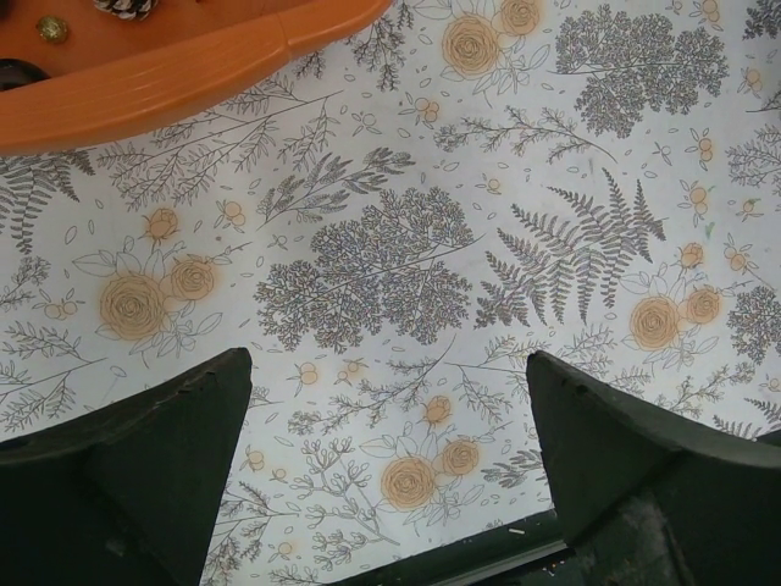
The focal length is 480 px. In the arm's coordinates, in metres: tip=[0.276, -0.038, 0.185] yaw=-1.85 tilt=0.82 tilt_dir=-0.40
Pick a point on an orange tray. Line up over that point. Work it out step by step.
Orange tray: at (131, 78)
Going straight down, the gripper lands at: (356, 312)
Gap right in the image ≈ -0.099 m
Gap up in the image ≈ 0.105 m
Image right, in the arm's axes = (cos(yaw), sin(yaw)) = (cos(-1.85), sin(-1.85)) = (-0.276, -0.961)
Image up, in the arm's axes = (-sin(yaw), cos(yaw)) = (0.961, -0.276)
Move = gap right × image right + gap up × image up = -0.099 × (-0.276, -0.961) + 0.105 × (0.961, -0.276) = (0.128, 0.066) m
New position = tip + move = (0.276, -0.038) + (0.128, 0.066) = (0.404, 0.028) m
Distance to move = √(0.128² + 0.066²) = 0.144 m
Already lined up (within 0.02 m)? 0.144 ≥ 0.02, so no
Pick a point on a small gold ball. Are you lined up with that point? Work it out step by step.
Small gold ball: at (53, 29)
Going straight down, the gripper lands at: (356, 312)
Gap right in the image ≈ -0.176 m
Gap up in the image ≈ 0.164 m
Image right, in the arm's axes = (cos(yaw), sin(yaw)) = (cos(-1.85), sin(-1.85)) = (-0.276, -0.961)
Image up, in the arm's axes = (-sin(yaw), cos(yaw)) = (0.961, -0.276)
Move = gap right × image right + gap up × image up = -0.176 × (-0.276, -0.961) + 0.164 × (0.961, -0.276) = (0.206, 0.124) m
New position = tip + move = (0.276, -0.038) + (0.206, 0.124) = (0.482, 0.086) m
Distance to move = √(0.206² + 0.124²) = 0.240 m
Lined up (within 0.02 m)? 0.240 ≥ 0.02, so no
